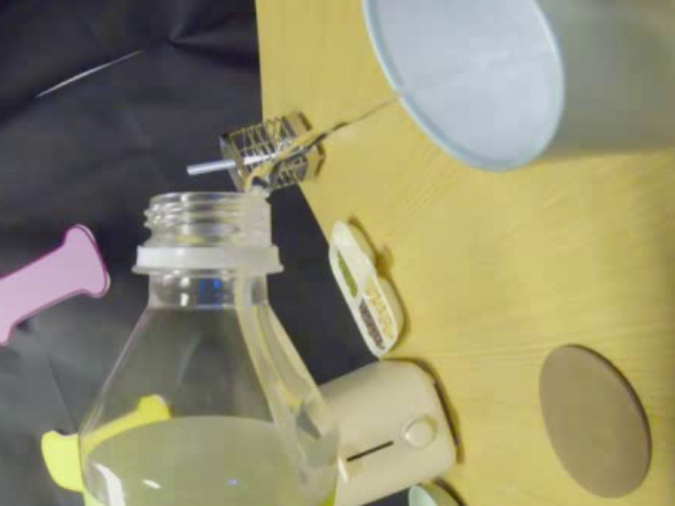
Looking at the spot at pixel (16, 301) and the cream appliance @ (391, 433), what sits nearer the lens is the cream appliance @ (391, 433).
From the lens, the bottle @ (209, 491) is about 7.7 centimeters away.
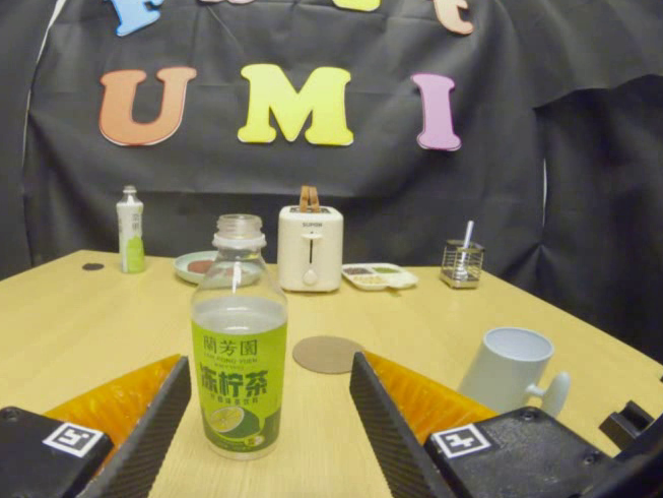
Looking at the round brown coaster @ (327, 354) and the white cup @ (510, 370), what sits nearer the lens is the white cup.
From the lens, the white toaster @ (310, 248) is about 60.1 centimeters away.
